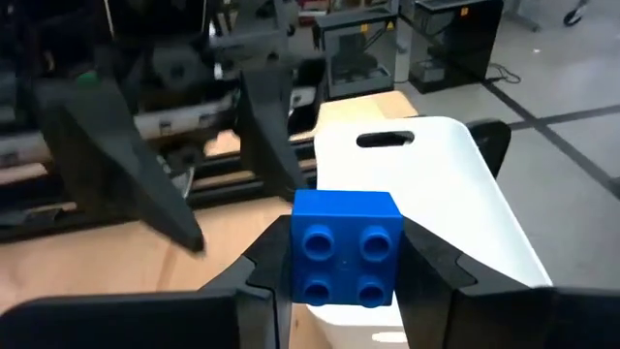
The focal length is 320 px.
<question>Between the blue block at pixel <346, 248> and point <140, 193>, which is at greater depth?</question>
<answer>point <140, 193></answer>
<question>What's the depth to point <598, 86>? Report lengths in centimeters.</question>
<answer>about 200.6 centimeters</answer>
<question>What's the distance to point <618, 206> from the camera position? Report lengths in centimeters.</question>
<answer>about 134.0 centimeters</answer>
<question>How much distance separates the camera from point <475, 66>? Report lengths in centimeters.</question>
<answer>about 211.3 centimeters</answer>
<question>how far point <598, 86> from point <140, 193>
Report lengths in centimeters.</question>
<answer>about 276.5 centimeters</answer>
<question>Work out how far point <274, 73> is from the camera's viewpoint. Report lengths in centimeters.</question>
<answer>about 16.8 centimeters</answer>
